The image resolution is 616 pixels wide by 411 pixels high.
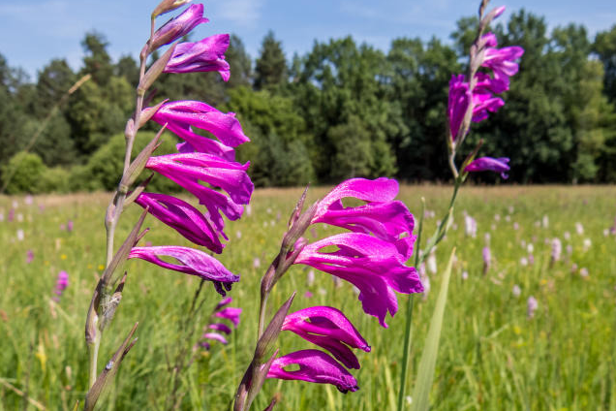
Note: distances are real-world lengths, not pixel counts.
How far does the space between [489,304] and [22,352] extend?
3.08 m

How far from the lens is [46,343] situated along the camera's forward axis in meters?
2.21

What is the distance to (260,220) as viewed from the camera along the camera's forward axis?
7859 millimetres

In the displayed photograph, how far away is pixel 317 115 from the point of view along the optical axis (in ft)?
140

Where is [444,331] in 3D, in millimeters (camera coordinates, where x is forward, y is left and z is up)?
(2700, -781, -719)

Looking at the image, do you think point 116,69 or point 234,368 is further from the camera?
point 116,69

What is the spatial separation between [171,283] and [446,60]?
44243 mm

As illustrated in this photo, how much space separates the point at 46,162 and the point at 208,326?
150ft

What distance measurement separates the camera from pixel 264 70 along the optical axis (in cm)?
5488

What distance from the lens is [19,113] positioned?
40.8 metres

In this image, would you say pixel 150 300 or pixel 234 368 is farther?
pixel 150 300

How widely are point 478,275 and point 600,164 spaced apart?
4618cm

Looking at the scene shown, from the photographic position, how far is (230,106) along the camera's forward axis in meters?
40.6

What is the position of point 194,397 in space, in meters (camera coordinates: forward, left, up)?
(1.82, 0.45, -0.75)

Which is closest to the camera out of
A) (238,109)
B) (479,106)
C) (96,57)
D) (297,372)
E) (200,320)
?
(297,372)

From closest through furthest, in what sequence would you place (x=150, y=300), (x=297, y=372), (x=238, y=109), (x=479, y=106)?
1. (x=297, y=372)
2. (x=479, y=106)
3. (x=150, y=300)
4. (x=238, y=109)

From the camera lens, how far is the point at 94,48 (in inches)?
2023

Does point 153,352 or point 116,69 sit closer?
point 153,352

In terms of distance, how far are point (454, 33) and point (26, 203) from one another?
131 feet

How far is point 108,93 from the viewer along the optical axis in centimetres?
4685

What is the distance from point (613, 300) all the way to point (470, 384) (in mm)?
2216

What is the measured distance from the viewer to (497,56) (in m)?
1.66

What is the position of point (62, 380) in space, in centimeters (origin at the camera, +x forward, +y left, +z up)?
(206, 110, -78)
